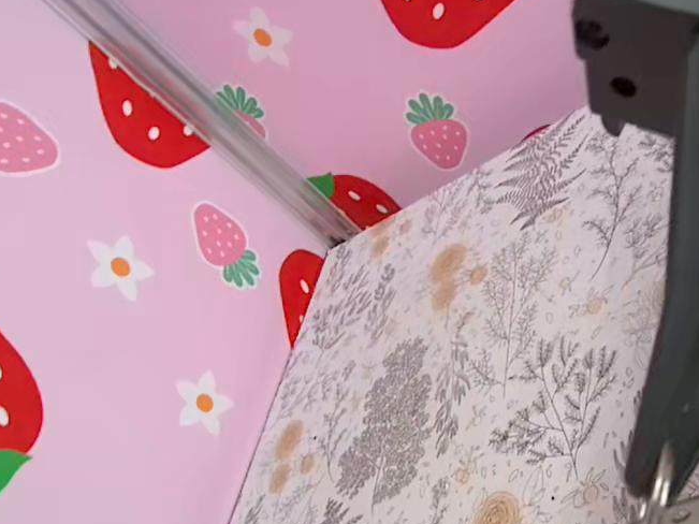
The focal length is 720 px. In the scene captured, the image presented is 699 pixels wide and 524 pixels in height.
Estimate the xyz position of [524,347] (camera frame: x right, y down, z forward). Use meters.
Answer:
(0.131, 0.060, 0.518)

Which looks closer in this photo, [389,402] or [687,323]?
[687,323]

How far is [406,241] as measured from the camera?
765 millimetres

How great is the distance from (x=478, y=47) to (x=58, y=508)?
1.795 ft

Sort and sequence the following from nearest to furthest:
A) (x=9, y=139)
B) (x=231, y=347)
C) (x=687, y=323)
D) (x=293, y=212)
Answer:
(x=687, y=323) < (x=9, y=139) < (x=231, y=347) < (x=293, y=212)

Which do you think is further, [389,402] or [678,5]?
[389,402]

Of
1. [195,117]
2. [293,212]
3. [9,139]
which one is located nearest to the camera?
[9,139]

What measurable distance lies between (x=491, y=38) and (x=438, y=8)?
5.5cm

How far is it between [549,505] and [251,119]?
1.969 ft

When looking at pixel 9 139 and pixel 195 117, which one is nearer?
pixel 9 139

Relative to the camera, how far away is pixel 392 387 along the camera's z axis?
62.3cm

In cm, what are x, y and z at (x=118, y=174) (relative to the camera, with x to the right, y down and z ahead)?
(-22.5, -7.5, 80.5)

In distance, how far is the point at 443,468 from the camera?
50.8 cm

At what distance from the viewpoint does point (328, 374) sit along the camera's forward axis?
2.380 feet

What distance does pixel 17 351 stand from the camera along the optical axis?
682 millimetres

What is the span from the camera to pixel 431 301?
65.5cm

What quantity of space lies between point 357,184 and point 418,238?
0.185 m

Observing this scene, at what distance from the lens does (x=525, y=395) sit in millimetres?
486

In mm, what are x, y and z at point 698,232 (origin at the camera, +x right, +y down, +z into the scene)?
(64, -5, 125)

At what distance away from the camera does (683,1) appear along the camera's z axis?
0.133 metres

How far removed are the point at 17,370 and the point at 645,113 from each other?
2.057 ft

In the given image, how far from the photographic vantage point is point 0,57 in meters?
0.774

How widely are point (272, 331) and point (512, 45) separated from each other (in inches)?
15.39
